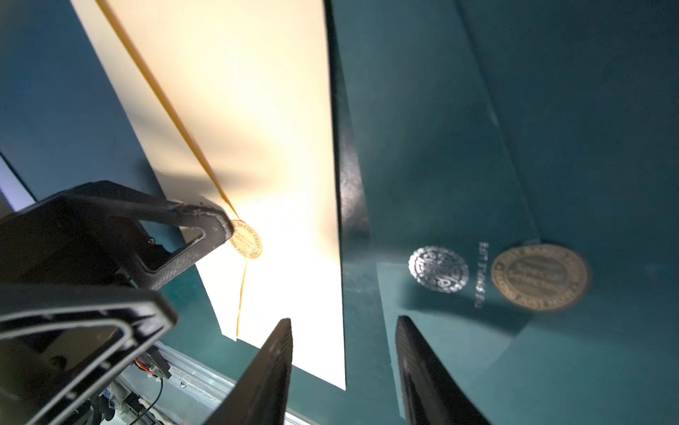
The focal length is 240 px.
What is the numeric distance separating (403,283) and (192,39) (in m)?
0.118

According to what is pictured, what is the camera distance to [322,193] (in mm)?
95

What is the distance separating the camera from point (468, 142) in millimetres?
67

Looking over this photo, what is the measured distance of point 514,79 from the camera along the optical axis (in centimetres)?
5.7

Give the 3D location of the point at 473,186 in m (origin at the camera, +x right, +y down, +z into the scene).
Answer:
(0.040, -0.003, 0.072)

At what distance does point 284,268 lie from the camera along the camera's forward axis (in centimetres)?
12.8

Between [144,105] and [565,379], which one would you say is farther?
[144,105]

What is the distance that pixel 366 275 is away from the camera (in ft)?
0.352

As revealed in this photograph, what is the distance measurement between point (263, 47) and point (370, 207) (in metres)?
0.062

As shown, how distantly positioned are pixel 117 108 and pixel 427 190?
154mm

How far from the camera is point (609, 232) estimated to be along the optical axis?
64 mm

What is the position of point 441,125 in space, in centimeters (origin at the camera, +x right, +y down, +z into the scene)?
(2.9, -1.9, 6.8)

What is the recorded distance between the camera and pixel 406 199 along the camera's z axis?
0.271 feet

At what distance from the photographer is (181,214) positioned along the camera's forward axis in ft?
0.385

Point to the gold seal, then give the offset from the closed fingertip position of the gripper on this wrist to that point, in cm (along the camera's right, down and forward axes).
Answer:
(244,239), offset (-5.3, -3.0, 3.5)

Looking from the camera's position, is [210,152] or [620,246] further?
[210,152]

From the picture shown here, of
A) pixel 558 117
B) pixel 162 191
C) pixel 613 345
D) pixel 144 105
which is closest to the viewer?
pixel 558 117

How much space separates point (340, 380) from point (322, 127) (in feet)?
0.526
